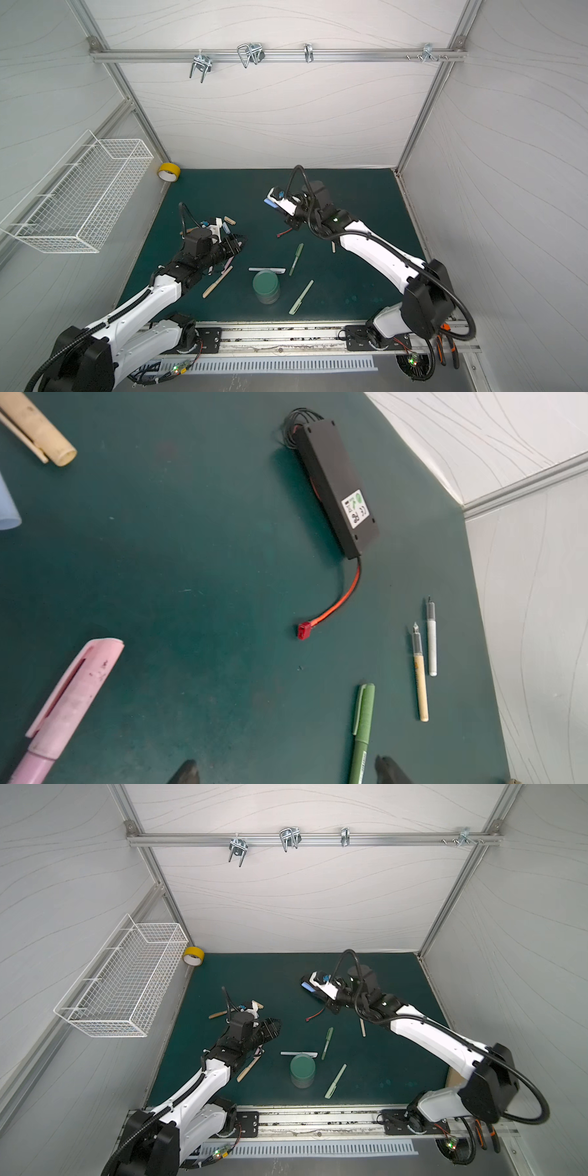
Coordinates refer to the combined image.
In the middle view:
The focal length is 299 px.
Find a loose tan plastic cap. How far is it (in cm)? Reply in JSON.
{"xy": [18, 408], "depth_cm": 15.6}
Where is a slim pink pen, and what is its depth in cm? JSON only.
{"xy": [50, 736], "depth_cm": 13.8}
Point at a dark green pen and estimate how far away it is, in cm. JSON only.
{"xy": [358, 768], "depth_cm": 28.0}
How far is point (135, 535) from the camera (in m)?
0.193
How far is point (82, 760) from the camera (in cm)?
15.3
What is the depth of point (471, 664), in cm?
56.4
